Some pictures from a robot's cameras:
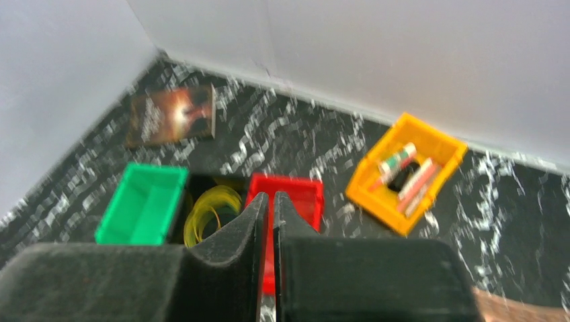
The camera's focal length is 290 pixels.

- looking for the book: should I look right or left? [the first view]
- left
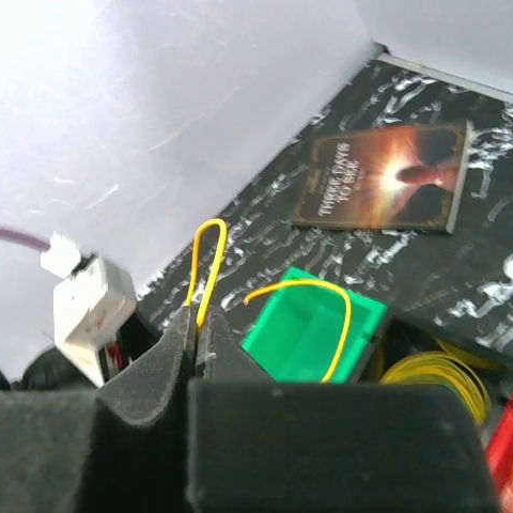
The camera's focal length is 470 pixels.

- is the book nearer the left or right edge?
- right
